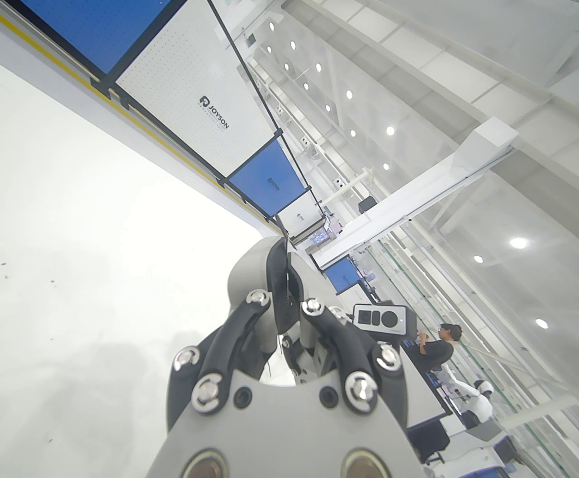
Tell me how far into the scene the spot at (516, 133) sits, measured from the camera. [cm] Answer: 220.3 cm
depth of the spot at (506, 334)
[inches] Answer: 160.2 in
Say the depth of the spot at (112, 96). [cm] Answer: 151.5 cm
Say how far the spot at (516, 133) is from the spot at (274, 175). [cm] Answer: 281.7 cm
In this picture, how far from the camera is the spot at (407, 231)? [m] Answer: 5.012 m
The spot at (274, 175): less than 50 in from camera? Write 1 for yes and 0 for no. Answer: 0
